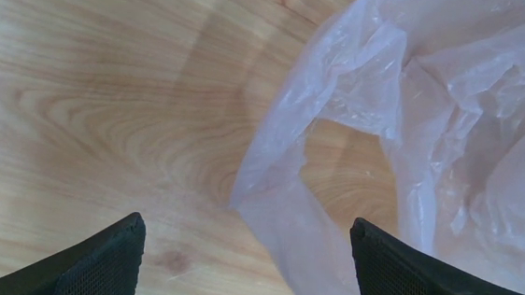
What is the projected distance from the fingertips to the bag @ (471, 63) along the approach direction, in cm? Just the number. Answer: 10.9
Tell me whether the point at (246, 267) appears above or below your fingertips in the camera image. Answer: below
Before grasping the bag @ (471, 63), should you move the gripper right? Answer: yes
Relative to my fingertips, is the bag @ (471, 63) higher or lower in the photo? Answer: higher
